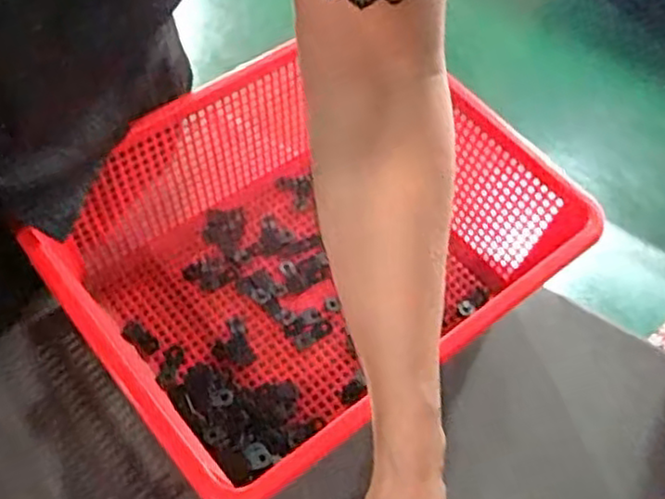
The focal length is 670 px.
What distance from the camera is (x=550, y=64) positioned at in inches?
80.45

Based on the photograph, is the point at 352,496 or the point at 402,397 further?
the point at 352,496

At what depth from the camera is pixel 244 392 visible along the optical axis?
0.562 metres

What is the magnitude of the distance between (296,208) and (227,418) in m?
0.230

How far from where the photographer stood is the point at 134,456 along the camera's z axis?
53.4cm

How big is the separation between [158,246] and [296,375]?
189 millimetres

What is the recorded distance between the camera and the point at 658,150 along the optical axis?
6.368ft

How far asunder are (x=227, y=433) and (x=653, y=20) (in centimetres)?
189.9

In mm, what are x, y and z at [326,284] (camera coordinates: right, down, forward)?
(-8, 35, 630)

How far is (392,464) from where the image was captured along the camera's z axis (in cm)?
34.7

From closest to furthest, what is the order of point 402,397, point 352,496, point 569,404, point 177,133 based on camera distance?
point 402,397
point 352,496
point 569,404
point 177,133

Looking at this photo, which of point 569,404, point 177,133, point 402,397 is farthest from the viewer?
point 177,133

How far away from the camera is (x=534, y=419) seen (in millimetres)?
595

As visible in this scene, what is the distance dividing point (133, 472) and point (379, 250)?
315mm

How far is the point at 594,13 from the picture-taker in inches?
79.34

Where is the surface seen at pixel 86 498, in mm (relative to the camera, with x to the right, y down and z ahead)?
(-197, 200, 509)

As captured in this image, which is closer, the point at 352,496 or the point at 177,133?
the point at 352,496

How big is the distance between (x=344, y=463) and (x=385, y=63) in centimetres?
34.4

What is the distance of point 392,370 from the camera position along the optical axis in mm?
350

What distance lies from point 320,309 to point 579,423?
251mm

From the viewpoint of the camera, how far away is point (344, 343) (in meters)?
0.605

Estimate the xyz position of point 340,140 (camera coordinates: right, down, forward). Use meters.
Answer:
(0.003, -0.052, 0.343)
